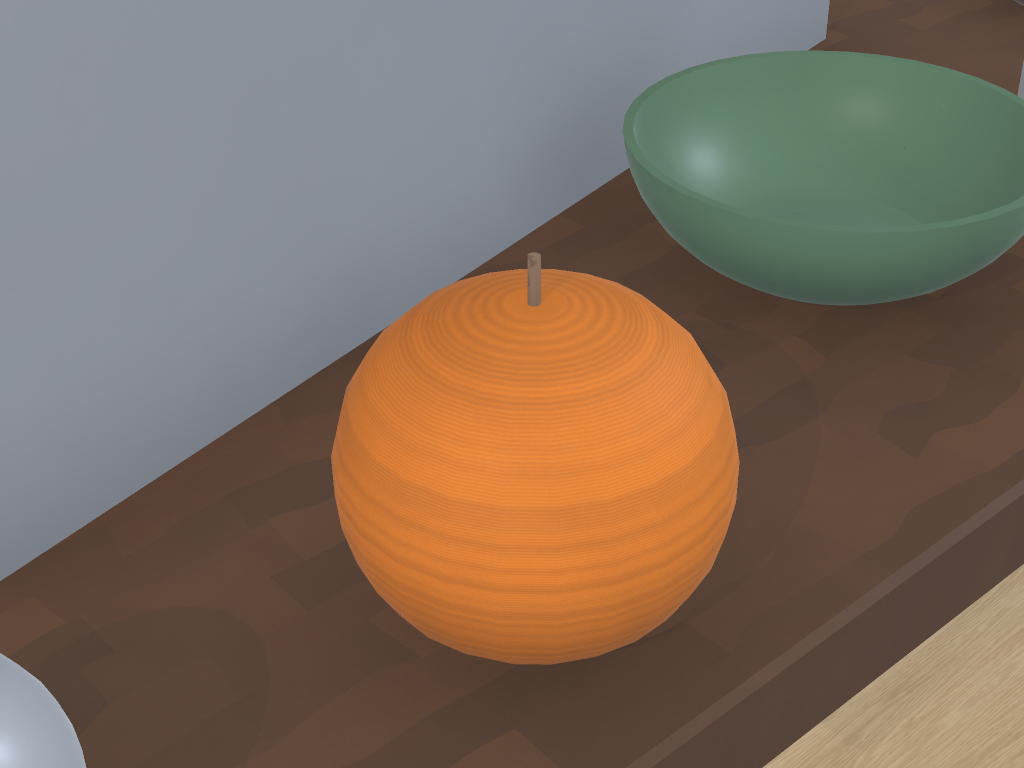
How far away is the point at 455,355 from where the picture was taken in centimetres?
28.5

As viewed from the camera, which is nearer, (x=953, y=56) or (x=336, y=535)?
(x=336, y=535)

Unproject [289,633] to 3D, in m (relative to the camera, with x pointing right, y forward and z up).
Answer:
(-0.047, 0.328, -0.053)

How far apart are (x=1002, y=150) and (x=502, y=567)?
255mm

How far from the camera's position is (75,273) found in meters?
0.333

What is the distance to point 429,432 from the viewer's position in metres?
0.280

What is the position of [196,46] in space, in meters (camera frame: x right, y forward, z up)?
(-0.069, 0.340, 0.074)

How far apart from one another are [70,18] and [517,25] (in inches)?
6.19

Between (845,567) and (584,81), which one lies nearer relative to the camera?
(845,567)

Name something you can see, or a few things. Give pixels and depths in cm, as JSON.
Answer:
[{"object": "bowl", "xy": [832, 171], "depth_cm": 49.0}]

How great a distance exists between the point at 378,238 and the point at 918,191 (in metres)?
0.173

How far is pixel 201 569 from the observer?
346mm

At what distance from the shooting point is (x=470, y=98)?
429 mm

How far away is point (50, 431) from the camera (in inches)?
13.44

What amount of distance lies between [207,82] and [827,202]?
0.705 feet

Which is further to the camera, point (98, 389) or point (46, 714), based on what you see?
point (98, 389)

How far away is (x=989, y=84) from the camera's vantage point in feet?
1.531

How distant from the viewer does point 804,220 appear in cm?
47.3
